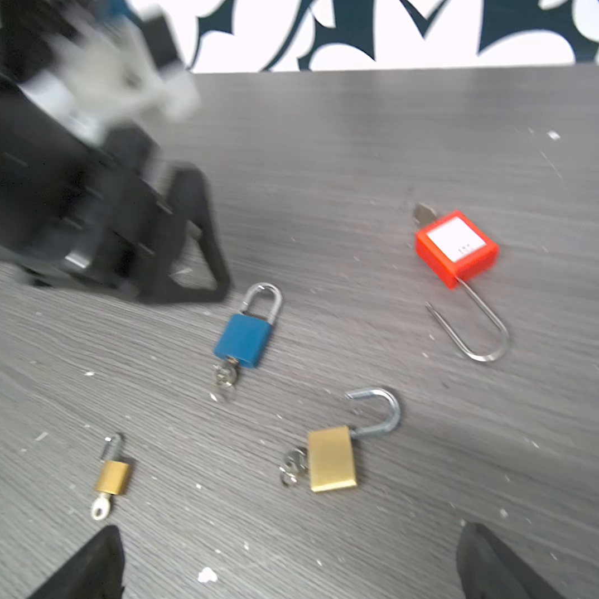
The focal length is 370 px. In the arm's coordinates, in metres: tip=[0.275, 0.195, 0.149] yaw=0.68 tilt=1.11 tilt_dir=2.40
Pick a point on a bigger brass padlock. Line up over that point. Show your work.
Bigger brass padlock: pixel (327, 459)
Going straight down, the gripper lands at: (363, 582)
Gap right in the image ≈ -0.013 m
Gap up in the image ≈ 0.060 m
Image right, in the arm's axes = (cos(yaw), sin(yaw)) = (cos(0.68), sin(0.68)) = (0.778, 0.629)
Image up, in the arm's axes = (-sin(yaw), cos(yaw)) = (-0.629, 0.778)
Move = gap right * image right + gap up * image up = -0.013 * (0.778, 0.629) + 0.060 * (-0.629, 0.778) = (-0.048, 0.039) m
Goal = tip + move = (0.275, 0.195) + (-0.048, 0.039) = (0.227, 0.234) m
Length of the move = sqrt((-0.048)^2 + 0.039^2) = 0.062 m
Lined up already (within 0.02 m)? 0.062 >= 0.02, so no
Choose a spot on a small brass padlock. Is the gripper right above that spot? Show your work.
Small brass padlock: pixel (111, 482)
Going straight down, the gripper lands at: (363, 582)
Gap right in the image ≈ -0.166 m
Gap up in the image ≈ 0.060 m
Image right, in the arm's axes = (cos(yaw), sin(yaw)) = (cos(0.68), sin(0.68)) = (0.778, 0.629)
Image up, in the arm's axes = (-sin(yaw), cos(yaw)) = (-0.629, 0.778)
Move = gap right * image right + gap up * image up = -0.166 * (0.778, 0.629) + 0.060 * (-0.629, 0.778) = (-0.167, -0.058) m
Goal = tip + move = (0.275, 0.195) + (-0.167, -0.058) = (0.108, 0.137) m
Length of the move = sqrt((-0.167)^2 + (-0.058)^2) = 0.177 m
Lined up (within 0.02 m)? 0.177 >= 0.02, so no
